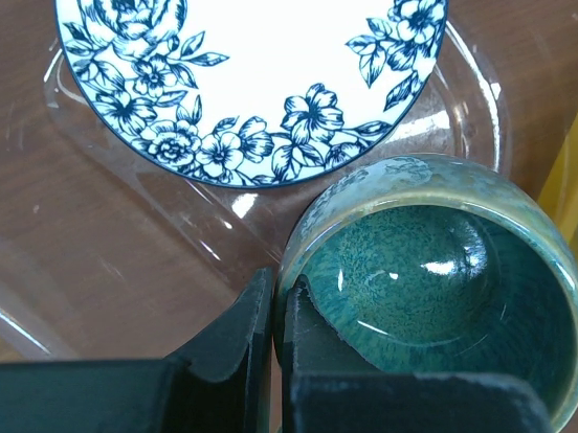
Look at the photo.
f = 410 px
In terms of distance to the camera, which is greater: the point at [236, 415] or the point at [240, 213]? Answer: The point at [240, 213]
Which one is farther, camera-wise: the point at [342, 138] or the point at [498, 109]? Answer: The point at [498, 109]
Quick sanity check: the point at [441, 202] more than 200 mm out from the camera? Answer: Nope
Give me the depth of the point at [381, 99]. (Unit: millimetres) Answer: 230 mm
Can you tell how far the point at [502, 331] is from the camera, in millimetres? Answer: 149 mm
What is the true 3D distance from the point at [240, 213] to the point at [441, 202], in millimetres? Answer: 217 mm
